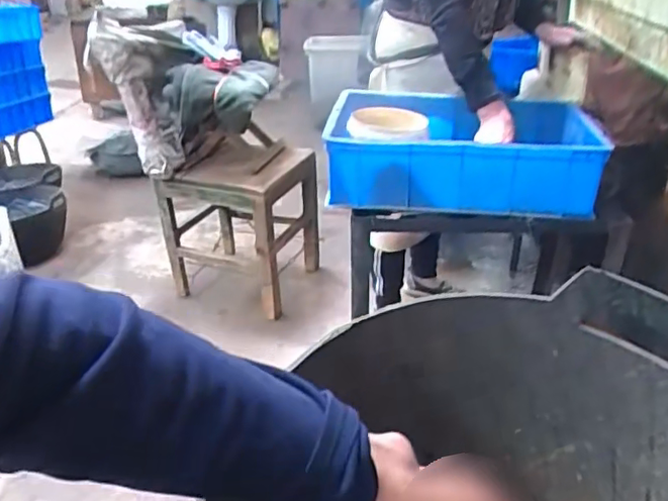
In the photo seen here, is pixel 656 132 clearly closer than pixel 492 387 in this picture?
No

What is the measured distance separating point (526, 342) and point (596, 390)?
6.7 centimetres

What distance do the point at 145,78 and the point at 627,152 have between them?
1413 millimetres

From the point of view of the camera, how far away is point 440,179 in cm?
114.8

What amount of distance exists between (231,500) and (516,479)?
0.316m

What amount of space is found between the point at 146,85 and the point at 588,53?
4.267ft

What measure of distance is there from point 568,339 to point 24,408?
1.289ft

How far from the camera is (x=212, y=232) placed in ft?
9.505

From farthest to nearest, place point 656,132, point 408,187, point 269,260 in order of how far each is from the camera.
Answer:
point 269,260, point 656,132, point 408,187

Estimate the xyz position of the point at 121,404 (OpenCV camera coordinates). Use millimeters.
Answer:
(-91, 66, 258)

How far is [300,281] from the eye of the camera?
7.572ft

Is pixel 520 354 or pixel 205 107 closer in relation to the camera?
pixel 520 354

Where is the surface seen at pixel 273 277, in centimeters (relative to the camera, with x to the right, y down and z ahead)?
(-20.7, 9.1, 204.3)

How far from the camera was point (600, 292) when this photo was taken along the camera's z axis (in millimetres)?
452

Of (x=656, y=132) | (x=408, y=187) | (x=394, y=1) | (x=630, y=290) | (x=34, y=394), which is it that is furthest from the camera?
(x=394, y=1)

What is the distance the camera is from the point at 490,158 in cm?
108.4

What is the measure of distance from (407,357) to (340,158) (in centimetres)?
68.0

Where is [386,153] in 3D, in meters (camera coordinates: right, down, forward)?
(0.097, -0.180, 1.103)

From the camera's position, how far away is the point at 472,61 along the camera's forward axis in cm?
125.7

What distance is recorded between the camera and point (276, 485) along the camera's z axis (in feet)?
1.049

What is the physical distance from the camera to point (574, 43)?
1.460m

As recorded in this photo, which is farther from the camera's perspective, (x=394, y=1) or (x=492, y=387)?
(x=394, y=1)

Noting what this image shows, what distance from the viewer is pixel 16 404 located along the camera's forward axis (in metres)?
0.231
